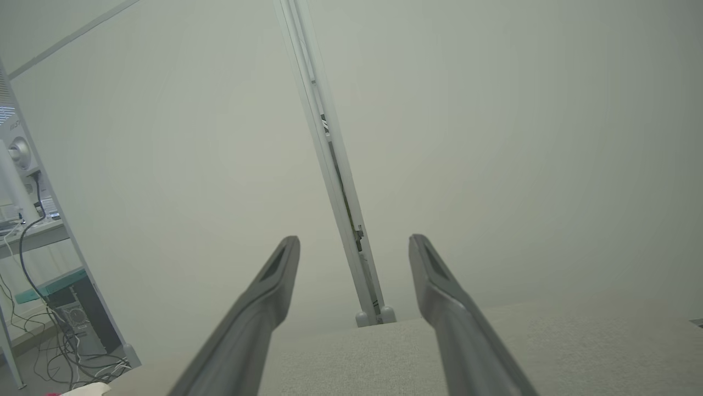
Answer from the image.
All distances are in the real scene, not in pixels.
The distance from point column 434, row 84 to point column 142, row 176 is 88 cm.
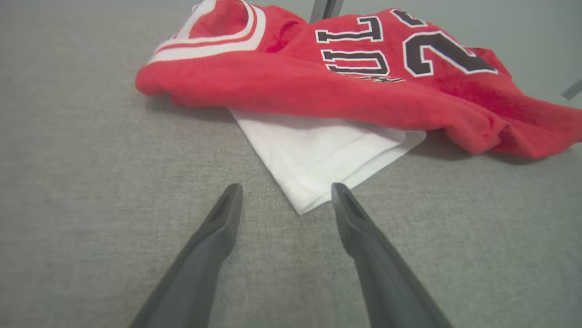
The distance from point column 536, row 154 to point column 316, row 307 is 21 cm.
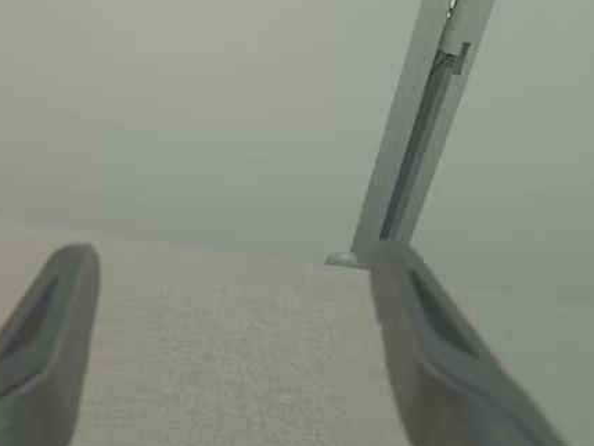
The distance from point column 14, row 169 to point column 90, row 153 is 9 cm.
